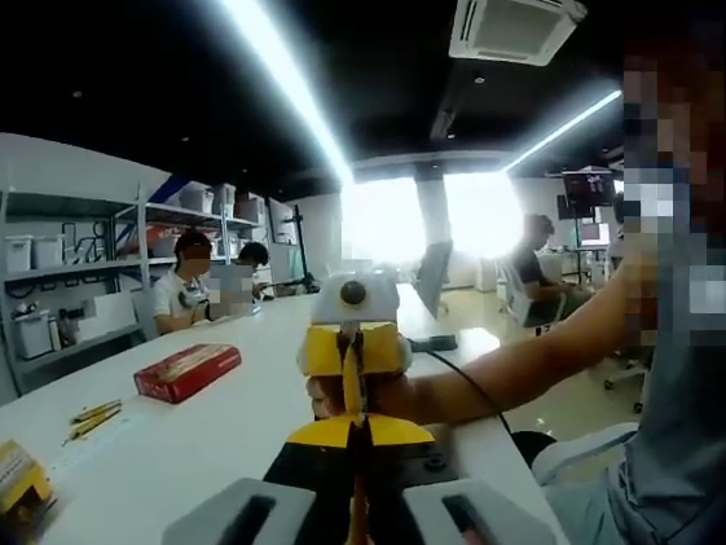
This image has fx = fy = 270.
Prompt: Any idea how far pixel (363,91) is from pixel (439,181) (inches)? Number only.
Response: 100.2

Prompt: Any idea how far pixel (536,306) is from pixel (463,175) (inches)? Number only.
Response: 148.3

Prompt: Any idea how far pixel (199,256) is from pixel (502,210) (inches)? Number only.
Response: 196.2

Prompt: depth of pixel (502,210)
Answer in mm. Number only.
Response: 4636

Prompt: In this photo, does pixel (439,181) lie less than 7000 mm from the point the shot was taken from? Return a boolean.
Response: True

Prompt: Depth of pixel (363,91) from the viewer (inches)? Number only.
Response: 108.0

